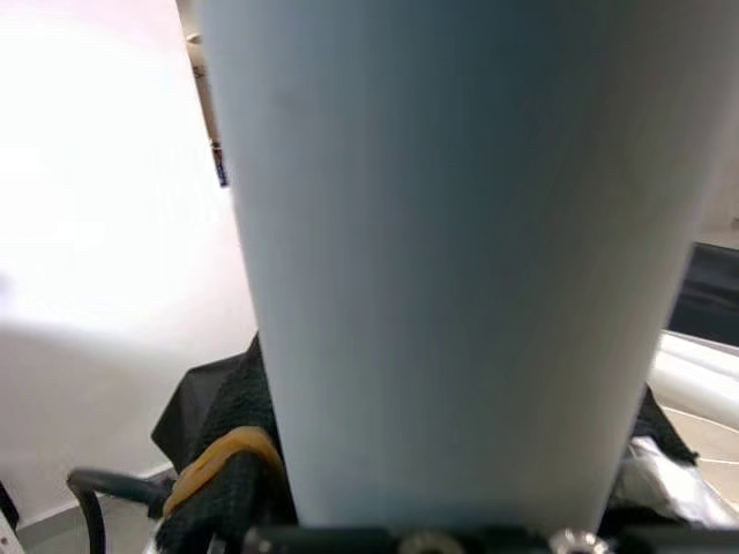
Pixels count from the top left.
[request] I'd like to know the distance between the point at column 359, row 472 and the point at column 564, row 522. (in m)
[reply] 0.032
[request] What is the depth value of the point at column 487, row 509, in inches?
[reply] 2.5
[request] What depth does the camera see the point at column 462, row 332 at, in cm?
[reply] 5.1
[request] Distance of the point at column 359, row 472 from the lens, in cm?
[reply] 6.4
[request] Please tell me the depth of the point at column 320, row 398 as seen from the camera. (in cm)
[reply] 6.1
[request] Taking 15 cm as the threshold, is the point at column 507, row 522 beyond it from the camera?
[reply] No.
